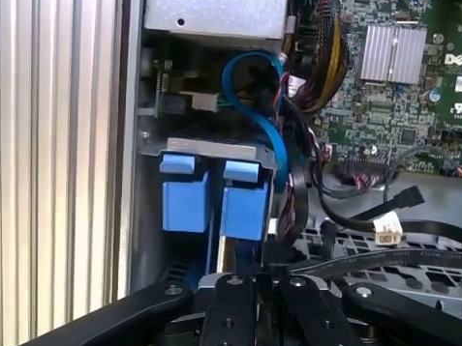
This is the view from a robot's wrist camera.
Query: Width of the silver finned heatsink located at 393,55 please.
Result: Roughly 4.2cm.
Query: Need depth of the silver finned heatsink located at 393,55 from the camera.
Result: It's roughly 28.8cm from the lens.
